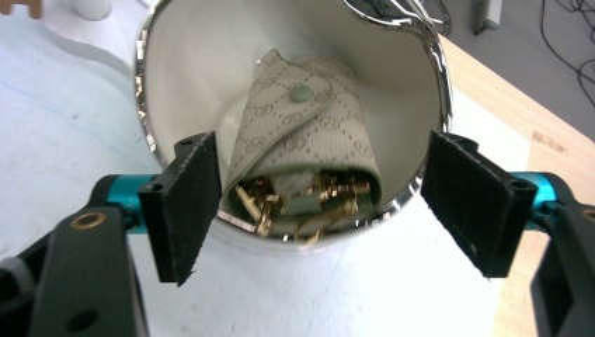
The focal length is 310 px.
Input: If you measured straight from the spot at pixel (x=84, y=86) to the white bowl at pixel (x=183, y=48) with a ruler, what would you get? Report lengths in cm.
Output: 9.4
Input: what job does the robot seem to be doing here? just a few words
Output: handling a bowl with a key pouch inside
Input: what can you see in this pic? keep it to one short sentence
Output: there's a white bowl with a shiny rim, a patterned pouch with keys in it, a table, some cables and two black gripper fingers.
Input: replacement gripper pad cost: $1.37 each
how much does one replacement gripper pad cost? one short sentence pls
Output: a replacement gripper pad costs $1.37.
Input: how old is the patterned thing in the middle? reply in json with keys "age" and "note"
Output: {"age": null, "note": "can't tell its age from a photo"}
